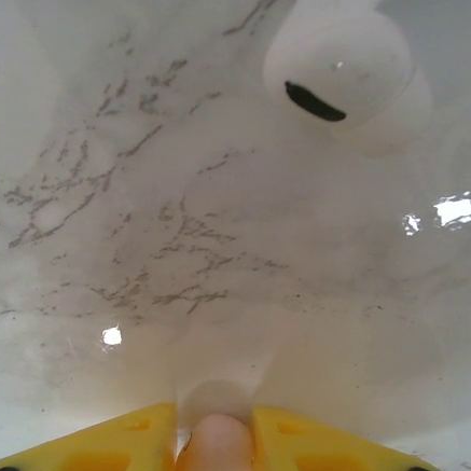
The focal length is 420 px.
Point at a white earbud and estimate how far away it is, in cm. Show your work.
Location: (342, 75)
Endpoints: (279, 28), (429, 109)
Size in the image = sqrt((429 - 279)**2 + (109 - 28)**2) = 170 px
Real size ~ 2.4 cm
Distance = focal length * real size / size in the image = 420 * 2.4 / 170 = 5.9 cm
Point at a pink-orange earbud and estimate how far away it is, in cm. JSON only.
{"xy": [216, 469], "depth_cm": 8.3}
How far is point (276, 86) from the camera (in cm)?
6.0
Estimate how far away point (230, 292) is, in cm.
7.7
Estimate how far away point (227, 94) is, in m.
0.061
